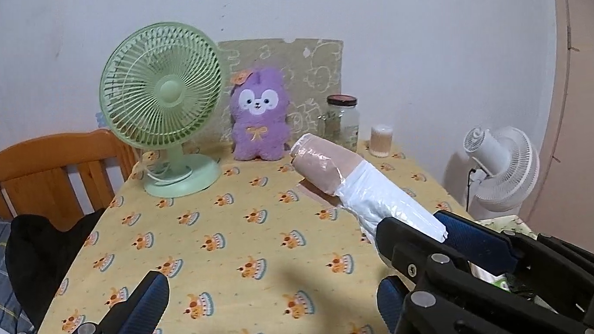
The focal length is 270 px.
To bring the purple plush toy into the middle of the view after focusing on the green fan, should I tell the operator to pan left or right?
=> Right
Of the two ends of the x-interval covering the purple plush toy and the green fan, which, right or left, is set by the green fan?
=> Left
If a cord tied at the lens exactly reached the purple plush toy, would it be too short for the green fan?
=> No
